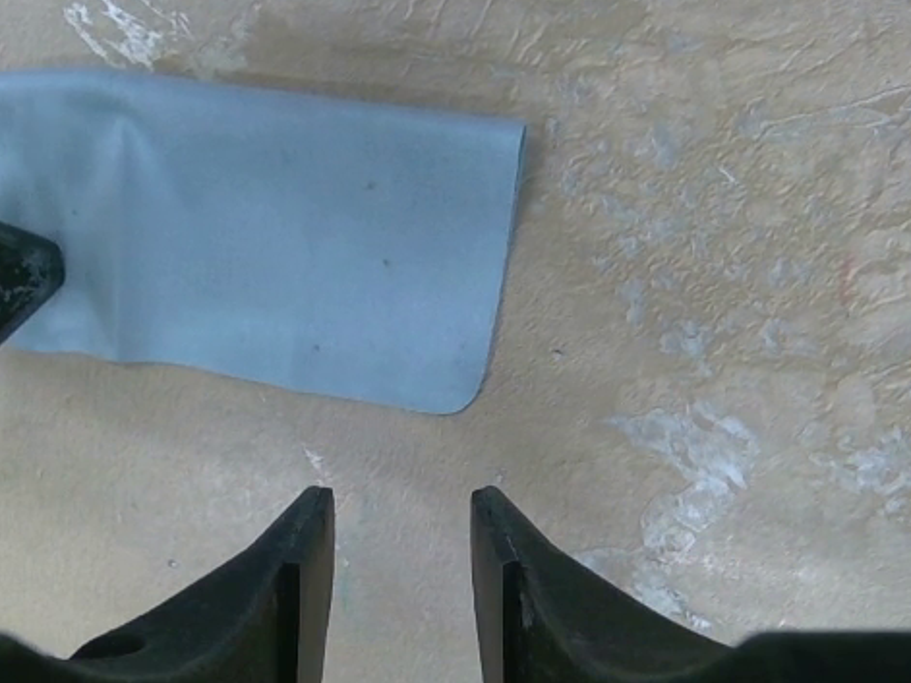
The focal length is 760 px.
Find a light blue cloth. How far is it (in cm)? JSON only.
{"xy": [285, 238], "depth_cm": 17.3}
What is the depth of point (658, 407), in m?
0.166
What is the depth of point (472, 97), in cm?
15.9
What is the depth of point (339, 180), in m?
0.164
